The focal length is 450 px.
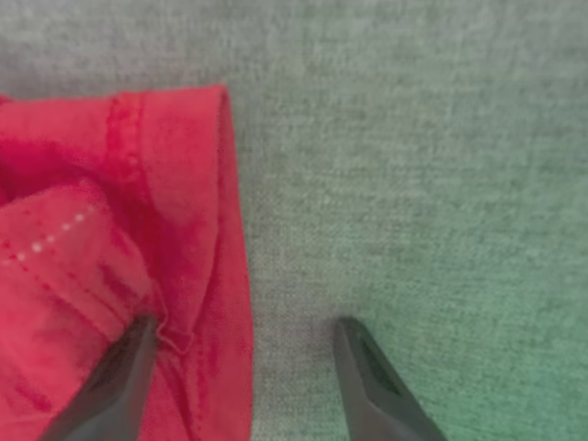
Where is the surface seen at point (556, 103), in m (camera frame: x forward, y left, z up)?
(0.076, -0.041, 0.018)

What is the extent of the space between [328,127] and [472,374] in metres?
0.052

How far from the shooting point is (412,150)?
0.260 feet

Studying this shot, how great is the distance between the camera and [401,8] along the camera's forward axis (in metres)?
0.076

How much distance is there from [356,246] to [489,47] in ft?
0.123

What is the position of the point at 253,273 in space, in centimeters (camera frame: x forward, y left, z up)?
(8.6, 0.8, -1.0)

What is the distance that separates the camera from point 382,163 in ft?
0.263

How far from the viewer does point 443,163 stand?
0.079 metres

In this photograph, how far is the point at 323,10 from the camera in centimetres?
7.7

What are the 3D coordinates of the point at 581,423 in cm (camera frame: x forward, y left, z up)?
(8.5, -5.2, -3.7)

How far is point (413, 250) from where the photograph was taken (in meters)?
0.082

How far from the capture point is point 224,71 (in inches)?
3.15

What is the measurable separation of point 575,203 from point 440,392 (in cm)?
4.0

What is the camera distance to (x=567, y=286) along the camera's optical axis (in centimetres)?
8.1

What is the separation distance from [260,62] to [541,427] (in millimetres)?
84

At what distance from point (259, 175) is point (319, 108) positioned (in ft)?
0.050

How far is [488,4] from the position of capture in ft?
0.246
